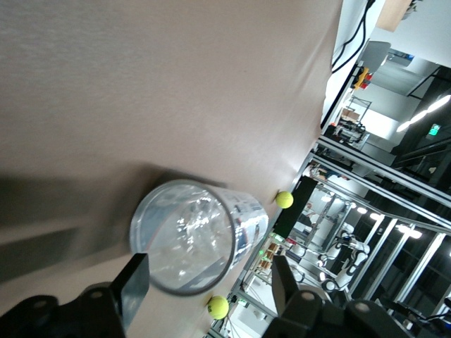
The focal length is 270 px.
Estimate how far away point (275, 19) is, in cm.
23.7
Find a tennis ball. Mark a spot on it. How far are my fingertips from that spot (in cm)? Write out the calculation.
Where the fingertips would meet: at (210, 275), depth: about 16.4 cm
Tennis ball: at (218, 304), depth: about 80.0 cm
Ahead = object depth - fingertip depth = 80.0 - 16.4 = 63.6 cm
Right of the fingertips: about -1.6 cm
Down from the fingertips: about 32.8 cm
Total distance = sqrt(ahead^2 + right^2 + down^2) = sqrt(63.6^2 + (-1.6)^2 + 32.8^2) = 71.6 cm
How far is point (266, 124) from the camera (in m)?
0.383
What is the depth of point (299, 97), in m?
0.506
